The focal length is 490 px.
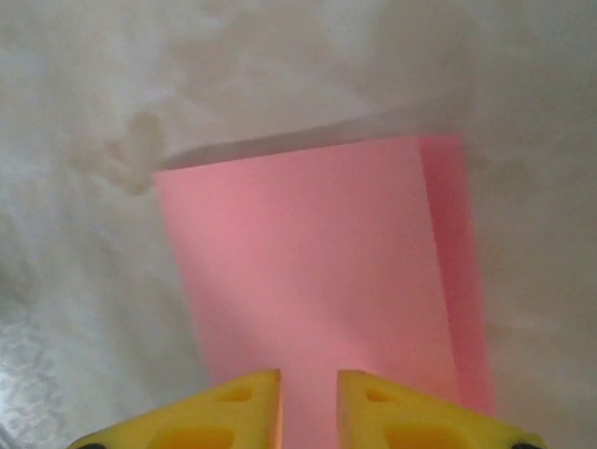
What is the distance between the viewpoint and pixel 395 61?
0.284 ft

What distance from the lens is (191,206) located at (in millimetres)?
144

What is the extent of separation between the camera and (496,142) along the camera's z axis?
78 millimetres

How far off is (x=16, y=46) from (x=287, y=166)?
0.558 ft

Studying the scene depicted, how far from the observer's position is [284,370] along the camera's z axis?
134 mm

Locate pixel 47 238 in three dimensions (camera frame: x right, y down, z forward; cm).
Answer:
(-12.8, 0.7, 25.1)

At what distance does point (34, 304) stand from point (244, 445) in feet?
0.942

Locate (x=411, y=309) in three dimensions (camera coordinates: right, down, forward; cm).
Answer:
(2.3, 1.7, 9.7)

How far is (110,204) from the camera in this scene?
18.6cm

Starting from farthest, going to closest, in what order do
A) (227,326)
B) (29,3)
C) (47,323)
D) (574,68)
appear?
(47,323) > (29,3) > (227,326) > (574,68)

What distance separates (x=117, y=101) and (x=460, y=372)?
13.3 centimetres

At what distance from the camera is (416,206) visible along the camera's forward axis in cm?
9.0

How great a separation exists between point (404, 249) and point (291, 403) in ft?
0.215

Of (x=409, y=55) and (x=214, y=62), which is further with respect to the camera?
(x=214, y=62)

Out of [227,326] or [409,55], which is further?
[227,326]

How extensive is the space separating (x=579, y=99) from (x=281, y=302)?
0.082 metres

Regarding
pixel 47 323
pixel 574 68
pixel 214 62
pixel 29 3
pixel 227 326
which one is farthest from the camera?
pixel 47 323

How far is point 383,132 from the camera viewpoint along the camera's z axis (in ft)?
0.303

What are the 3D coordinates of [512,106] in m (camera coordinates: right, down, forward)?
(0.033, -0.018, 0.075)

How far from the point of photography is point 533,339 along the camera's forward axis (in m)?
0.083

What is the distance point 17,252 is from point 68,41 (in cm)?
17.2

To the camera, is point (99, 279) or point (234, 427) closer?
point (234, 427)

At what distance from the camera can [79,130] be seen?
188mm
